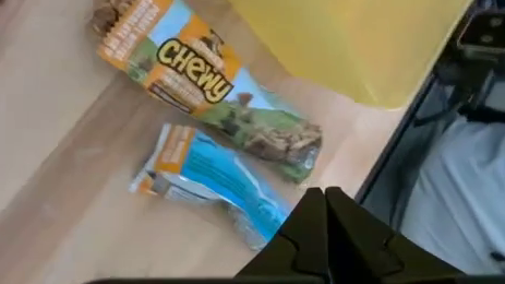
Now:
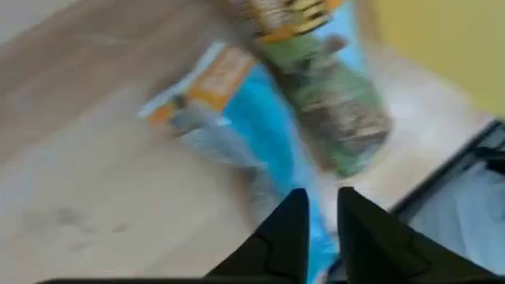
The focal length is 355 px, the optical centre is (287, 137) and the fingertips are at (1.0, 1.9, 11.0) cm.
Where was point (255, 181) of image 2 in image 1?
[229, 209]
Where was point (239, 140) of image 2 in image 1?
[201, 186]
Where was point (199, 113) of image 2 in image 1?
[165, 179]
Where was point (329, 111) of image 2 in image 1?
[263, 141]
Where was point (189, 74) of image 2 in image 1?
[153, 154]
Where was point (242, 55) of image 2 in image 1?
[185, 127]
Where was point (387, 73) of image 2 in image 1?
[303, 97]
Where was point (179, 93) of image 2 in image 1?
[150, 169]
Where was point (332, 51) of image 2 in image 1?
[245, 103]
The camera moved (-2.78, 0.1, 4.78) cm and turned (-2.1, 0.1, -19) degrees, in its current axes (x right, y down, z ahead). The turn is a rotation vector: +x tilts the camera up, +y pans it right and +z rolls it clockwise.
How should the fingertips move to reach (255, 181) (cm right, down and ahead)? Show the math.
Match in image 1: (229, 209)
Lens distortion: small
Without the rotation = (229, 209) rotated by (2.1, -0.1, 19) degrees = (211, 173)
Shift in x = 211 - 255 = -44 px
Pixels from centre = 211 - 287 = -76 px
Depth = (focal length * move right - pixels from centre * move ahead) / shift = (355 * (-2.78) - (-76) * 4.78) / (-44) = (-986.9 - (-363.28)) / (-44) = -623.62 / (-44) = 14.2 cm
Right of the camera = (x - centre x) * depth / focal length = (255 - 287) * 14.2 / 355 = -1.3 cm
Down from the camera = (y - centre y) * depth / focal length = (181 - 137) * 14.2 / 355 = 1.8 cm
From the fingertips = (right, down, depth) - fingertips = (-1.3, 1.8, 14.2) - (1.0, 1.9, 11.0) = (-2.3, -0.1, 3.2) cm
Between the fingers? no
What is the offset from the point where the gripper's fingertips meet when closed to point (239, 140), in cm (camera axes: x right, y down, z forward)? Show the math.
Match in image 1: (201, 186)
Lens distortion: small
Without the rotation = (201, 186) rotated by (2.1, -0.1, 19) degrees = (191, 142)
Shift in x = 191 - 239 = -48 px
Pixels from centre = 191 - 287 = -96 px
Depth = (focal length * move right - pixels from centre * move ahead) / shift = (355 * (-2.78) - (-96) * 4.78) / (-48) = (-986.9 - (-458.88)) / (-48) = -528.02 / (-48) = 11.0 cm
Right of the camera = (x - centre x) * depth / focal length = (239 - 287) * 11.0 / 355 = -1.5 cm
Down from the camera = (y - centre y) * depth / focal length = (140 - 137) * 11.0 / 355 = 0.1 cm
From the fingertips = (right, down, depth) - fingertips = (-1.5, 0.1, 11.0) - (1.0, 1.9, 11.0) = (-2.5, -1.8, 0.0) cm
Between the fingers? maybe
